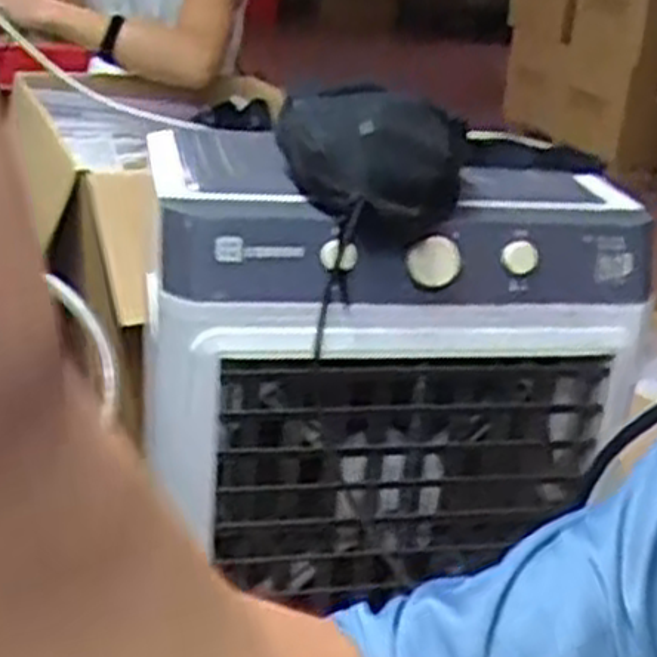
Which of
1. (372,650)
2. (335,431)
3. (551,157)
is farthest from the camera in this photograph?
(551,157)

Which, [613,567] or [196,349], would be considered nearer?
[613,567]

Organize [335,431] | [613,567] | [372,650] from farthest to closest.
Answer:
[335,431] > [372,650] > [613,567]

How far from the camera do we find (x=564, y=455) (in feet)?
3.042

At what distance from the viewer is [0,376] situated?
0.520 ft

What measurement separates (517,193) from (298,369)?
25.9 cm

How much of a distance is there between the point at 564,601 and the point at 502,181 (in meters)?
0.665

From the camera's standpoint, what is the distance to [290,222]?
833 mm

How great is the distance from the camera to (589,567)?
309 mm

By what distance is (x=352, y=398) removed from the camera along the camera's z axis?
2.835 feet

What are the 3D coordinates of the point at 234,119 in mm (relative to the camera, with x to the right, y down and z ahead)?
(-149, -332, 1713)

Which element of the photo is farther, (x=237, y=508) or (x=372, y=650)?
(x=237, y=508)

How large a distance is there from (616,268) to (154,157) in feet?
1.409

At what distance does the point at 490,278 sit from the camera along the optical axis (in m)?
0.848

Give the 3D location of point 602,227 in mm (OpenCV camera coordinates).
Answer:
(223, -82, 867)

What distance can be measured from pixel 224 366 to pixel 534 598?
0.526 m

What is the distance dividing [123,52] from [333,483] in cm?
85.4

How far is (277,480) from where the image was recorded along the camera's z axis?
0.886m

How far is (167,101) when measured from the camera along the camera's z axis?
160.0 cm

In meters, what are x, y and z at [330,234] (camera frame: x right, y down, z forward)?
(0.002, -0.073, 0.835)

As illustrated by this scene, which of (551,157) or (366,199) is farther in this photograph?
(551,157)

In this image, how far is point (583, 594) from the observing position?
30.5 cm

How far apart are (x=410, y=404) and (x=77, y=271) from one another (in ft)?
1.802
